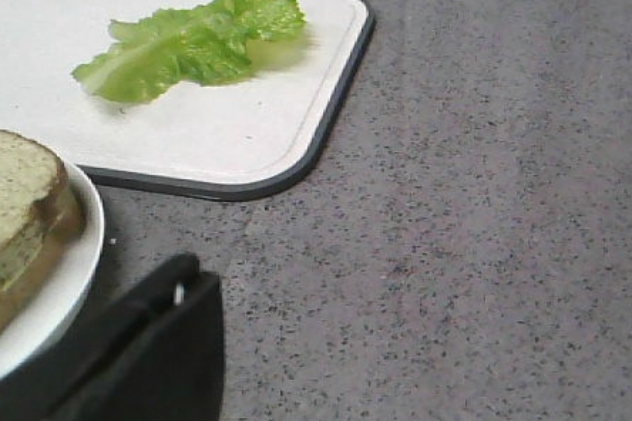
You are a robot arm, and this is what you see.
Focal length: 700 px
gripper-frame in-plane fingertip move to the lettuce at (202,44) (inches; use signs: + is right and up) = (-6, -2)
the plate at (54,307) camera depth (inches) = 12
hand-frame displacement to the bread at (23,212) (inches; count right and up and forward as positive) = (-7, -3, 7)
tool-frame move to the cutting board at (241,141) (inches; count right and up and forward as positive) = (-4, -4, 11)
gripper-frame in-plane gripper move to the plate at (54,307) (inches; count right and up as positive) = (-6, -5)
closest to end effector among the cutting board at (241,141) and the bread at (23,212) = bread
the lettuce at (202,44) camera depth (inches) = 18
